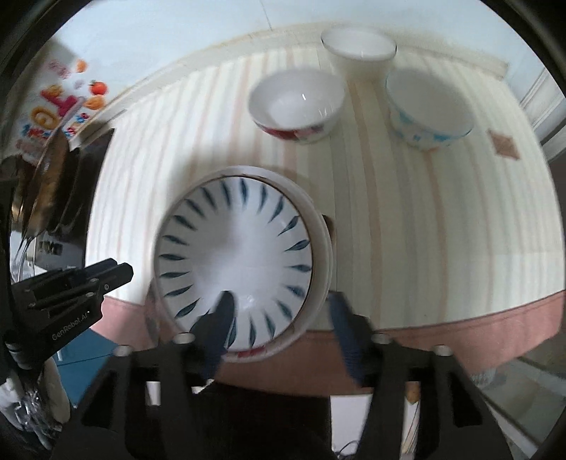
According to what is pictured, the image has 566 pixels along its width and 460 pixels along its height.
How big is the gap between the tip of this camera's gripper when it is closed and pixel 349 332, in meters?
0.06

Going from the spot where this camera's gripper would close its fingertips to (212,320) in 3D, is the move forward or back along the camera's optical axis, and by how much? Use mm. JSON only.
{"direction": "back", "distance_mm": 42}

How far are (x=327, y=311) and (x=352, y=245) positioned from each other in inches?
2.96

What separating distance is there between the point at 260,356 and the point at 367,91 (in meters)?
0.36

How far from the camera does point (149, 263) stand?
0.28 m

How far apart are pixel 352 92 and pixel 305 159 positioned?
0.14m

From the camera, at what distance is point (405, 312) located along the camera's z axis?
19.7cm

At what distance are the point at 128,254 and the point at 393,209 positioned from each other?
391 millimetres

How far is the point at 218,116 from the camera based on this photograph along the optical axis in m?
0.29

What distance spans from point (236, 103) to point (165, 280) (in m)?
0.28

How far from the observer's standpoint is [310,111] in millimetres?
255

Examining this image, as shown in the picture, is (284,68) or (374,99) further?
(284,68)

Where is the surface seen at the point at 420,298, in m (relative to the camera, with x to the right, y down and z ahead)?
(0.153, 0.063, 0.196)

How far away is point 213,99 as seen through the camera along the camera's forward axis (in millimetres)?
306

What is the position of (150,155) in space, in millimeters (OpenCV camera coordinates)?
(-236, -156, 322)

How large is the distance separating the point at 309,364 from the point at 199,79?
1.696ft

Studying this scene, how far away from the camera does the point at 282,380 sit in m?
0.22

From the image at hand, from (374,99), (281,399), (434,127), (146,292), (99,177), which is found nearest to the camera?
(434,127)

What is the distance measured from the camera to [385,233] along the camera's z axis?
0.22m

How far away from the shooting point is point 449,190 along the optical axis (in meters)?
0.20

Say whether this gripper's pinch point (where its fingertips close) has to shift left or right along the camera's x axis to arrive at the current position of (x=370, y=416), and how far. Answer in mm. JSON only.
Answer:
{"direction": "right", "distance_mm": 23}

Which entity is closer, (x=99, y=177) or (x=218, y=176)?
(x=218, y=176)

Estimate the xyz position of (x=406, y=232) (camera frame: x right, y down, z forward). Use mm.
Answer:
(138, -9, 210)

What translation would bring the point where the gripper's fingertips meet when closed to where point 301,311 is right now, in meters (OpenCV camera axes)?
(0.018, 0.029, 0.063)

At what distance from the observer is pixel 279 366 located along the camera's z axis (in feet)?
0.72

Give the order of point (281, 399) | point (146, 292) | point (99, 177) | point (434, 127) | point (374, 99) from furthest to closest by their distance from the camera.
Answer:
point (99, 177), point (146, 292), point (374, 99), point (281, 399), point (434, 127)

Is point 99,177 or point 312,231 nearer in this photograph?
point 312,231
